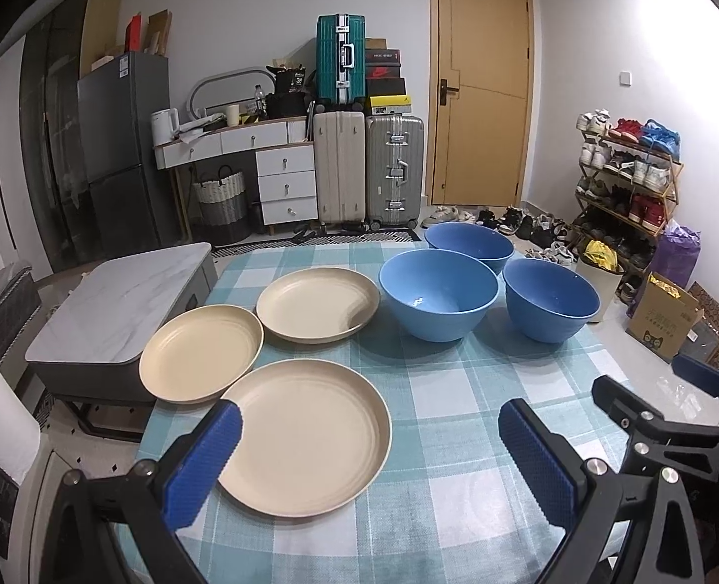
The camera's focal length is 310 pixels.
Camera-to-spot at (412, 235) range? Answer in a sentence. In this image, the depth of the spot at (412, 235) is roughly 71.6 inches.
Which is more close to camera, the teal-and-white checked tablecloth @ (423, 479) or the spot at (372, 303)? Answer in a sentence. Between the teal-and-white checked tablecloth @ (423, 479) and the spot at (372, 303), the one closer to the camera is the teal-and-white checked tablecloth @ (423, 479).
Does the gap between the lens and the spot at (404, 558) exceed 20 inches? No
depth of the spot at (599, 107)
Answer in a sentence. Seen from the camera, the spot at (599, 107) lies at a depth of 50.4 inches.
